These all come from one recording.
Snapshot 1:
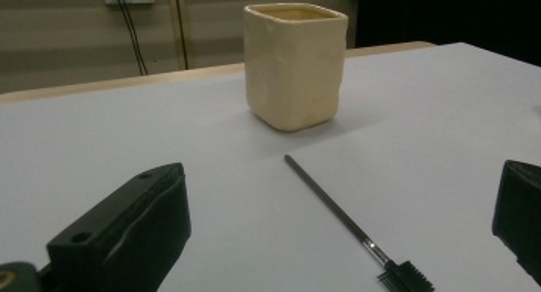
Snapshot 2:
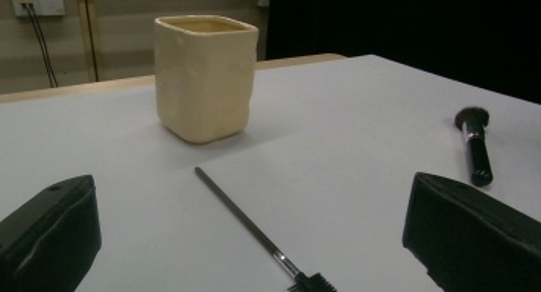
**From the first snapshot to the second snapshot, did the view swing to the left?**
No

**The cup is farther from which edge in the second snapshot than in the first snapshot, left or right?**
Right

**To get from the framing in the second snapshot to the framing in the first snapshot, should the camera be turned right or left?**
Left

